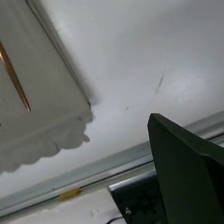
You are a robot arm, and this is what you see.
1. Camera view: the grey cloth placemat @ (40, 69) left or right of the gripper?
Left
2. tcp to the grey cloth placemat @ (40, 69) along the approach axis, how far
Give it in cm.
17.9 cm
